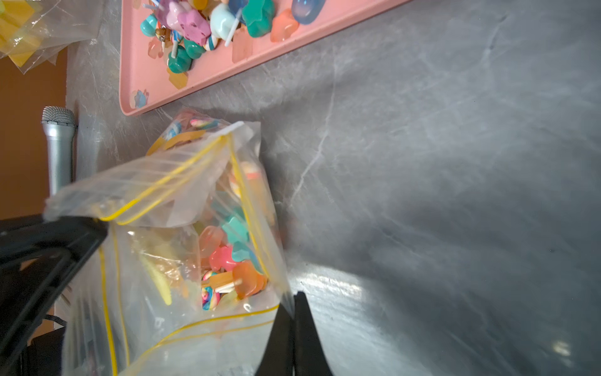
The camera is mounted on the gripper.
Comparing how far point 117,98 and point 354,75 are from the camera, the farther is point 117,98.
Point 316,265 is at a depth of 13.2 cm.
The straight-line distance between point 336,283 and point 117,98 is 40.0 cm.
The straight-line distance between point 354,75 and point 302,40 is 4.2 cm.
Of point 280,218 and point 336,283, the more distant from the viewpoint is point 280,218.
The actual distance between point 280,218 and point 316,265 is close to 3.9 cm.
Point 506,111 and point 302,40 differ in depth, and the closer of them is point 506,111.
